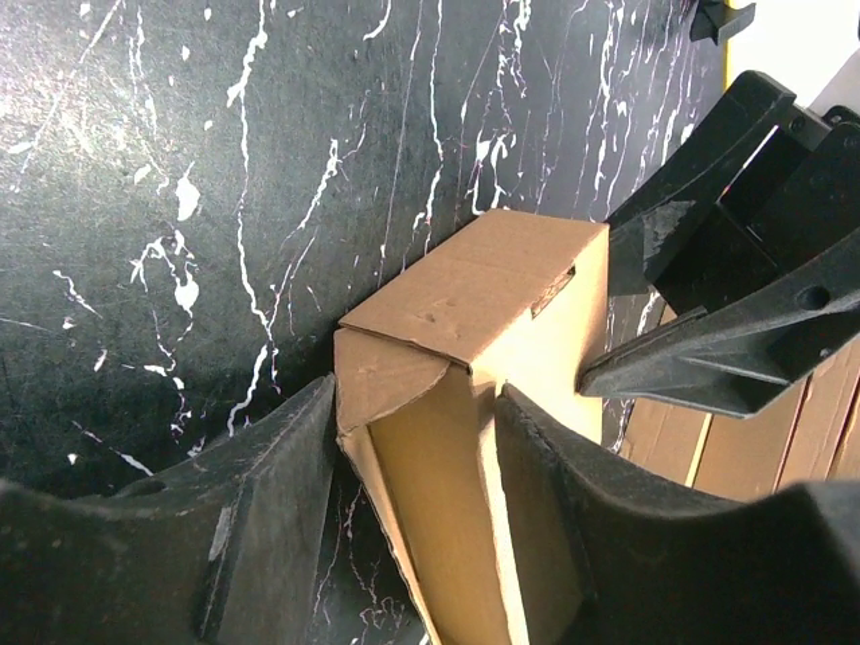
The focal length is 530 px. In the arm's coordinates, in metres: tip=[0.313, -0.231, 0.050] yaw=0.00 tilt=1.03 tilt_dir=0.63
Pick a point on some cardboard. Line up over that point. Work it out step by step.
Cardboard: pixel (503, 305)
Going straight down, the gripper lands at: (413, 393)
Gap right in the picture ≈ 0.026 m
Gap up in the picture ≈ 0.022 m
Picture right, in the arm's axes = (cos(yaw), sin(yaw)) = (cos(0.00), sin(0.00)) = (1.000, 0.000)
Picture up, in the arm's axes = (-sin(yaw), cos(yaw)) = (0.000, 1.000)
Move = gap right × picture right + gap up × picture up = 0.026 × (1.000, 0.000) + 0.022 × (0.000, 1.000) = (0.026, 0.022) m
New position = tip + move = (0.313, -0.231) + (0.026, 0.022) = (0.339, -0.209) m
Length of the move = √(0.026² + 0.022²) = 0.034 m
Already lined up (within 0.02 m)? 0.034 ≥ 0.02, so no
